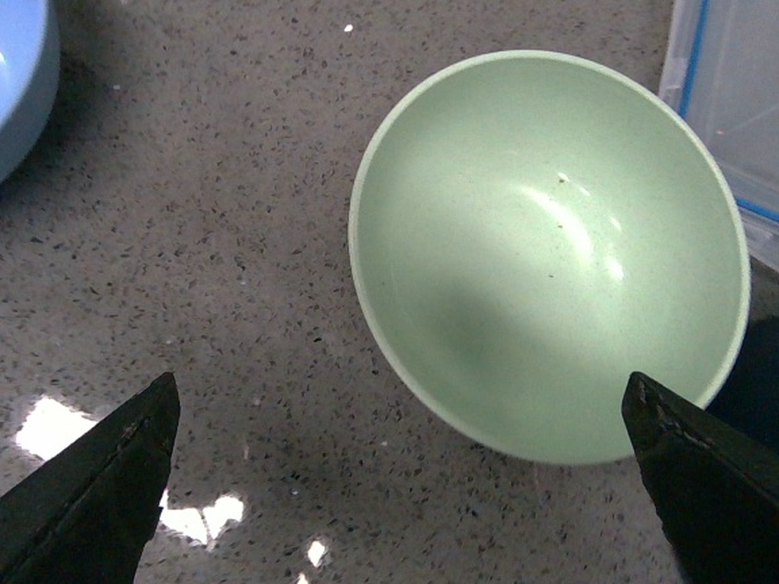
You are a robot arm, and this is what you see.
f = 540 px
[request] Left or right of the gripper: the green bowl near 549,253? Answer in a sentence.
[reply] Relative to my fingers, the green bowl near 549,253 is on my right.
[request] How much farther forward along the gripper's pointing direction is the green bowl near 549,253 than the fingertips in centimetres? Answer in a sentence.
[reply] The along-axis distance from the fingertips to the green bowl near 549,253 works out to 11.5 cm.
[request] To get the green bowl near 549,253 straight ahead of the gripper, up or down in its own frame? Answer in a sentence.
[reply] In the gripper frame, pointing straight at the green bowl near 549,253 requires the gripper to move down.
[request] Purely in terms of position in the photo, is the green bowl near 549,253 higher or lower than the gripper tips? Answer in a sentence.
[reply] The green bowl near 549,253 is higher in the photo.
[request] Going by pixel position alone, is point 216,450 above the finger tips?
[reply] No.
